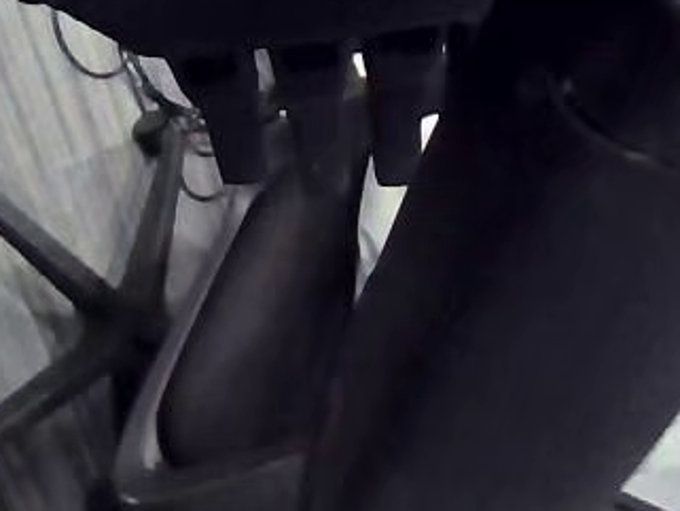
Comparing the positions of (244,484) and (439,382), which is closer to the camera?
(439,382)

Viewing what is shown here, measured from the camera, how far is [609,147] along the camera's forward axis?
46mm

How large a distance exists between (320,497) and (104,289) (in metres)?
0.761

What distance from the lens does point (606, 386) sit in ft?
0.182

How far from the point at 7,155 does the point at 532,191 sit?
2.911ft

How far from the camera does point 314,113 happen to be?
0.118 metres

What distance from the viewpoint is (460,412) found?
0.194 ft

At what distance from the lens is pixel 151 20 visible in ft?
0.221

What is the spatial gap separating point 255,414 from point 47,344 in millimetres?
582

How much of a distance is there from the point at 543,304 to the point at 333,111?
7.5 cm

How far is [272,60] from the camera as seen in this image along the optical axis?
0.102 meters

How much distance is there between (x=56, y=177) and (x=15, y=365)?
0.823ft

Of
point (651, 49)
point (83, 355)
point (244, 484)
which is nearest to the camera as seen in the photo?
point (651, 49)

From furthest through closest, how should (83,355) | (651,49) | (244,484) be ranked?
(83,355) > (244,484) > (651,49)

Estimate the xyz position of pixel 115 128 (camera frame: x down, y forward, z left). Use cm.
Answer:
(-18.6, 96.1, 32.7)

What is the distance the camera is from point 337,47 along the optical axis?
3.73 inches

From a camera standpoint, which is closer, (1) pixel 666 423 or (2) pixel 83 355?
(1) pixel 666 423

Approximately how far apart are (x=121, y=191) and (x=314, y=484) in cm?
97.3

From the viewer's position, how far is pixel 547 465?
0.061 m

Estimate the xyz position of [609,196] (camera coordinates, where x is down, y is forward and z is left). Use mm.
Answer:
(-4, 48, -20)

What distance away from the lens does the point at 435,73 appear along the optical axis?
11.8 cm

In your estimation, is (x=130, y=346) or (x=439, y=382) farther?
(x=130, y=346)

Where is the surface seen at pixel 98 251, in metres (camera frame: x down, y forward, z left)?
(-0.006, 0.961, 0.349)
